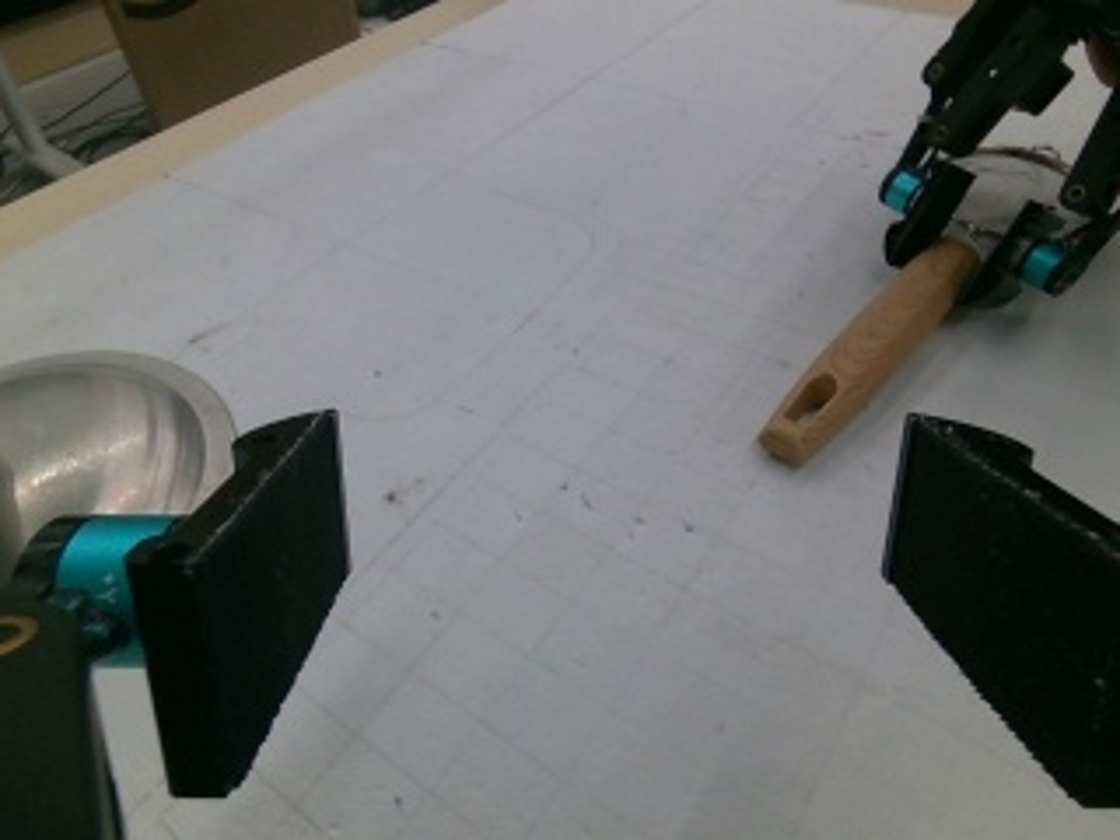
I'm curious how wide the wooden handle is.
2.0 centimetres
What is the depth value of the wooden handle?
25.7 centimetres
